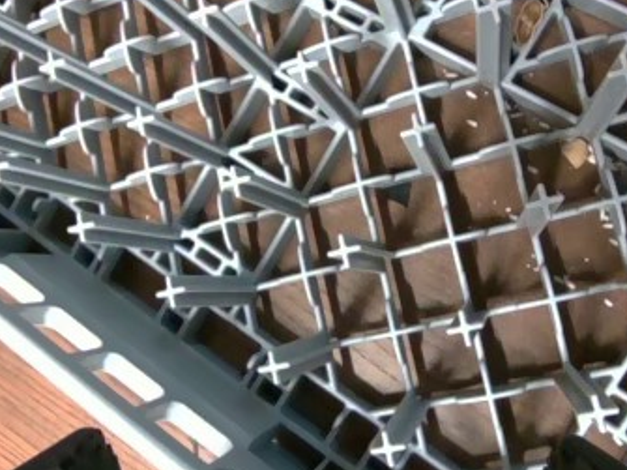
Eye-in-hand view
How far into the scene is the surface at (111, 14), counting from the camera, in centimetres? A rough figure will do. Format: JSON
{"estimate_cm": 37}

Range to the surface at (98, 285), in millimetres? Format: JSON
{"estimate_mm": 347}

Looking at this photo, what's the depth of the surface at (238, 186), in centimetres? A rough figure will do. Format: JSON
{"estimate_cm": 25}

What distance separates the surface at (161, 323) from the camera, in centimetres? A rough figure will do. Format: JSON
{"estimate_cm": 34}

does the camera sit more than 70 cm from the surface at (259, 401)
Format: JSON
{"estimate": false}

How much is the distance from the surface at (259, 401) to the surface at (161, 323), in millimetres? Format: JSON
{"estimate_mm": 72}

